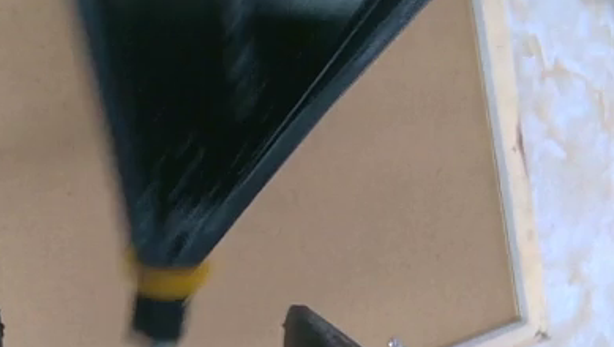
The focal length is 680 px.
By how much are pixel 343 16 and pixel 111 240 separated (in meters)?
0.245

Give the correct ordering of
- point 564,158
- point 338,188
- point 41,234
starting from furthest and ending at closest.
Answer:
point 564,158
point 338,188
point 41,234

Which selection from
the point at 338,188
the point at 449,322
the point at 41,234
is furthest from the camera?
the point at 449,322

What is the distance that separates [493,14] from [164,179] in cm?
35.9

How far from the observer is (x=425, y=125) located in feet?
1.372

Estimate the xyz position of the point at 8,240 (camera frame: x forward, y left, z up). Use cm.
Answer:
(30.0, 14.0, -3.1)

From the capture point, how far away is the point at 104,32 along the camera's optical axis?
104 mm

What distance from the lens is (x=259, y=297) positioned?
363 millimetres

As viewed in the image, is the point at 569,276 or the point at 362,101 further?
the point at 569,276

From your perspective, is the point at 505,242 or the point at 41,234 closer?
the point at 41,234

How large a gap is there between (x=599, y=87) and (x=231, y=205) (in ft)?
1.349

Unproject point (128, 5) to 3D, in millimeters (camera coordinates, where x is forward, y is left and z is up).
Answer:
(103, 27, 26)

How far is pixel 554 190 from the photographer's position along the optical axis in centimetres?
46.8

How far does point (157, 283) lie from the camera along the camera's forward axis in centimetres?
13.0

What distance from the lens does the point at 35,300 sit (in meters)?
0.307

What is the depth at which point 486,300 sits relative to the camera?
1.466ft

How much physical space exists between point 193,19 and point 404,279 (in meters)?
0.330

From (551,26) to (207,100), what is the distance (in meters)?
0.390

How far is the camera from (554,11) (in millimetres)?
458

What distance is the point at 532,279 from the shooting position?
1.519 feet

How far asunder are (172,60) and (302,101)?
0.022m

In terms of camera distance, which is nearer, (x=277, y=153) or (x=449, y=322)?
(x=277, y=153)

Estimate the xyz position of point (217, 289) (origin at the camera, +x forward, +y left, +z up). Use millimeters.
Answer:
(351, 47, -60)
